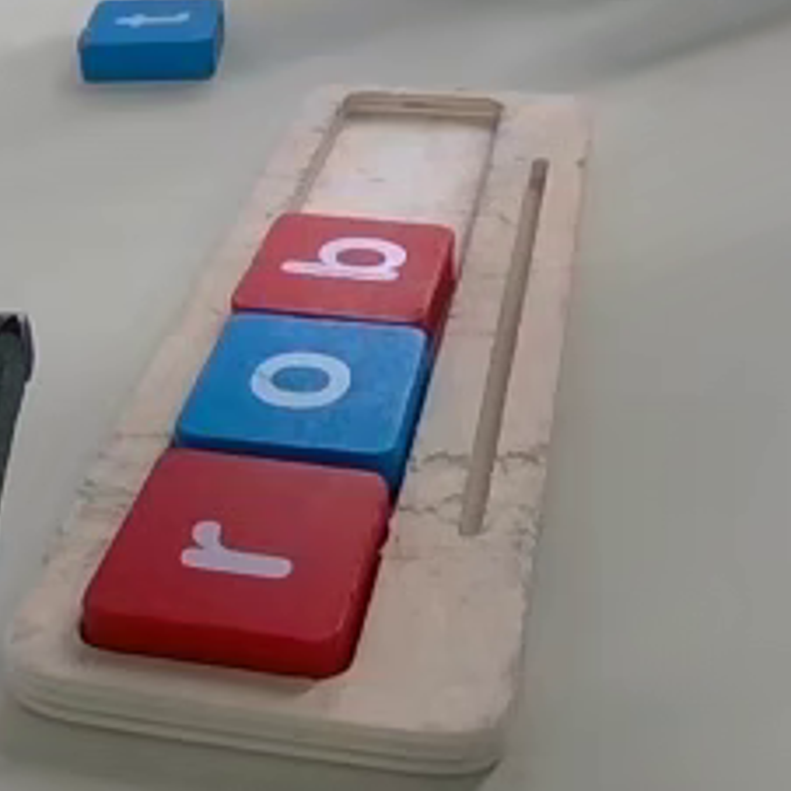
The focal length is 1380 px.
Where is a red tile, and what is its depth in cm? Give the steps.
Position in the image: (239, 561)
Endpoints: (113, 544), (373, 581)
Apparent span = sqrt((373 - 113)^2 + (581 - 544)^2) = 263 px
Real span: about 3.0 cm
Depth = focal length * real span / apparent span = 1380 * 3.0 / 263 = 15.7 cm
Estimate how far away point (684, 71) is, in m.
0.30
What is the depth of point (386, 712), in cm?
14.3
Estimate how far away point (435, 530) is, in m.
0.17
